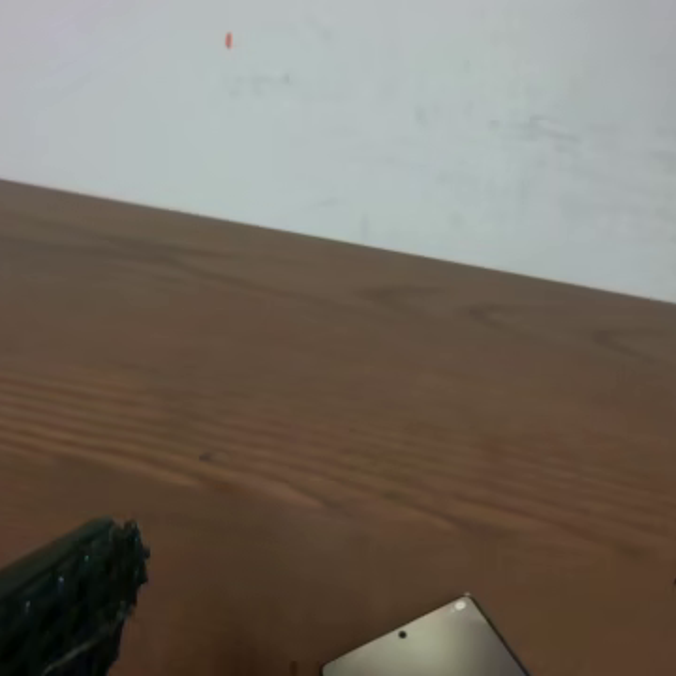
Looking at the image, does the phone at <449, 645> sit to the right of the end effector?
Yes

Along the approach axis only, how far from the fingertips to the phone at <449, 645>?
10.1 cm

